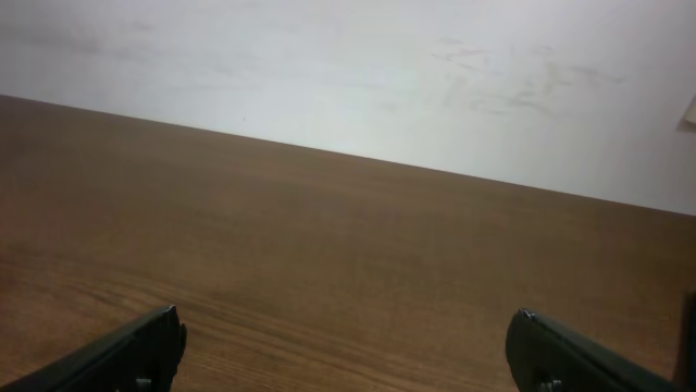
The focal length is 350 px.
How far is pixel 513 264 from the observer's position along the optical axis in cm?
40.7

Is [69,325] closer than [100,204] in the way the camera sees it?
Yes

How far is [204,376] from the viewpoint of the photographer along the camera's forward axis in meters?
0.257

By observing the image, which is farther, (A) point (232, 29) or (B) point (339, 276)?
(A) point (232, 29)

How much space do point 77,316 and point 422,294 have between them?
1.007ft

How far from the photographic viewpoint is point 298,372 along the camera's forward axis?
26.6cm

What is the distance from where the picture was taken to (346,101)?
1.990ft

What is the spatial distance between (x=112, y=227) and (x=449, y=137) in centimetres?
50.2

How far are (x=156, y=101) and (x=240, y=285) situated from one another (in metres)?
0.512

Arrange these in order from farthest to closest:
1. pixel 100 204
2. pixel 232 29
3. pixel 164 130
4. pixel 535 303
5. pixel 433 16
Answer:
pixel 164 130
pixel 232 29
pixel 433 16
pixel 100 204
pixel 535 303

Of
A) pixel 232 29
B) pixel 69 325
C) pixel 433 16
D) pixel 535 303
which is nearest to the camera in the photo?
pixel 69 325

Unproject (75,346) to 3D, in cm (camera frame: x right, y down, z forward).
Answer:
(-20.7, 11.7, 26.8)

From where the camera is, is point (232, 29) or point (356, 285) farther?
point (232, 29)

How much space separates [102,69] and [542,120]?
79.9 cm

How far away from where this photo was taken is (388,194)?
530mm

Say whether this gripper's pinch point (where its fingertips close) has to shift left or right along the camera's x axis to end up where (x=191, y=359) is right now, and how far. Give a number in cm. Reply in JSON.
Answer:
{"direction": "left", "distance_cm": 11.7}

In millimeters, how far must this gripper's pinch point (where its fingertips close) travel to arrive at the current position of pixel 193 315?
257

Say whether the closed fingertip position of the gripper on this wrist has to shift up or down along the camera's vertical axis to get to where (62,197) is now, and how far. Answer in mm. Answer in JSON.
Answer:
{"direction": "up", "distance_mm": 31}

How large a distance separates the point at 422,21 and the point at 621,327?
458mm

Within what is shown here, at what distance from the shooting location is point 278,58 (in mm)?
597

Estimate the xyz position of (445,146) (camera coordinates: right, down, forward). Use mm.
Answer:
(172, -83, 605)

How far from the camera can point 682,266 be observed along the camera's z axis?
0.435 m

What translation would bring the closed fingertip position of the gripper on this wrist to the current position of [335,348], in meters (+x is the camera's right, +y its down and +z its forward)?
(-0.007, 0.091, 0.192)

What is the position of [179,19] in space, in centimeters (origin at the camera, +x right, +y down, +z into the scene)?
(-28.3, -30.2, 60.2)

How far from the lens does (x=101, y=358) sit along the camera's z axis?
0.211 feet

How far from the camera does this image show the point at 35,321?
284 millimetres

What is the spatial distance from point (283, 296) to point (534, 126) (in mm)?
473
